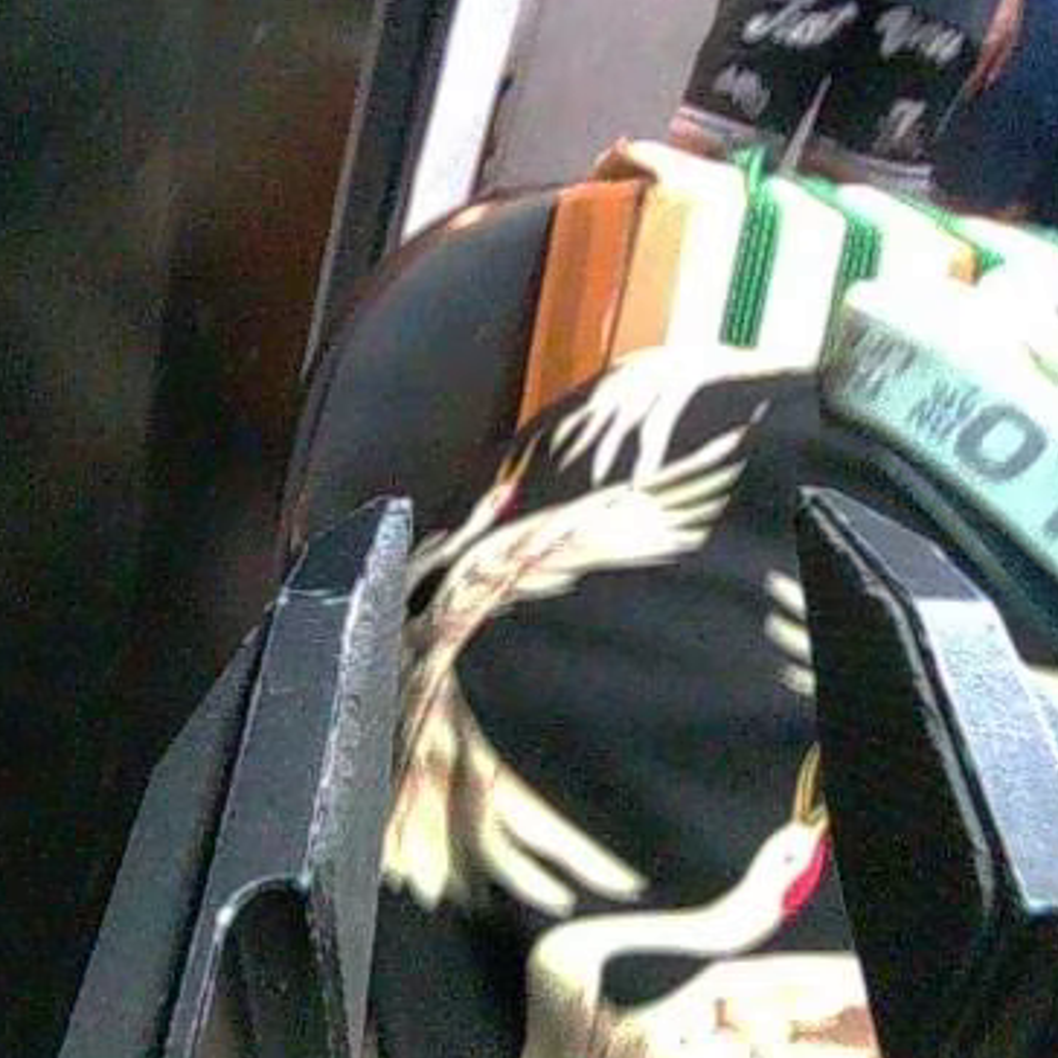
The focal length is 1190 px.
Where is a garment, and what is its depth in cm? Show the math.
Position in the image: (800, 42)
Opposite edges: (707, 38), (936, 123)
Span in the image = √((936 - 707)² + (123 - 38)²) = 244 px
Actual span ≈ 25.4 cm
Distance = focal length × actual span / span in the image = 1190 × 25.4 / 244 = 123.9 cm
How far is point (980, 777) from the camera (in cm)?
7.2
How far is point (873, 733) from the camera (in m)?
0.087
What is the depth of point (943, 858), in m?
0.074
